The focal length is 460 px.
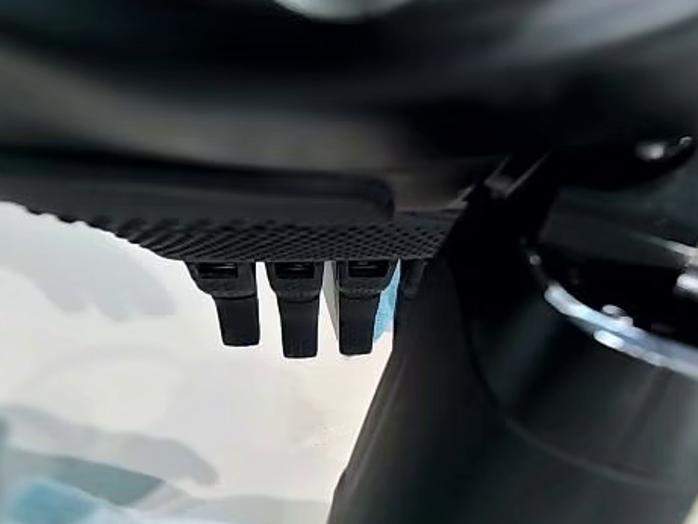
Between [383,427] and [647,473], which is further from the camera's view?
[383,427]

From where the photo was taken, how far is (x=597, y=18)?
0.158 feet

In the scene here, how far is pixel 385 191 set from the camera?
0.072 meters

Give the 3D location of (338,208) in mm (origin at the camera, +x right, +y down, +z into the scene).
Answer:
(-2, -9, 76)

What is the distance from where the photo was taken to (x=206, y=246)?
0.093 meters

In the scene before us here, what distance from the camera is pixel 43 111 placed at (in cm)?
5.5

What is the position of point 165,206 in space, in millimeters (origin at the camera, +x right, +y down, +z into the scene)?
(-28, -8, 70)

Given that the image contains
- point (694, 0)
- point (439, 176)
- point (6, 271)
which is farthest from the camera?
point (6, 271)

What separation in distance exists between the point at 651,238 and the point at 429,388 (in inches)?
1.53

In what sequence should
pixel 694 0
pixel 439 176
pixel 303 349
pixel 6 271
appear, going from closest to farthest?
pixel 694 0
pixel 439 176
pixel 303 349
pixel 6 271

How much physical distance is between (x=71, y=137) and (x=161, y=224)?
0.024 m

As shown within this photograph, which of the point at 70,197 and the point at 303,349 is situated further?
the point at 303,349

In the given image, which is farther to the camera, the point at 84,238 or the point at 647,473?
the point at 84,238

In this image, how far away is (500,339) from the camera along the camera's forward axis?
0.217ft

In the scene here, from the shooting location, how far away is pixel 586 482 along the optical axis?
0.198 ft

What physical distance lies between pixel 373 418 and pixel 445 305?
3.4 cm

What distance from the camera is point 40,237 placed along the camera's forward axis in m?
0.253

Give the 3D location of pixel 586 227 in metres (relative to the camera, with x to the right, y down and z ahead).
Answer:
(0.034, -0.005, 0.067)

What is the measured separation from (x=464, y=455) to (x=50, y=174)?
0.234 ft

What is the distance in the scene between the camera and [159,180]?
0.213 ft

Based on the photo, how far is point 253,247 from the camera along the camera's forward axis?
0.094 metres

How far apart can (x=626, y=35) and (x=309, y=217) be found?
0.048 m
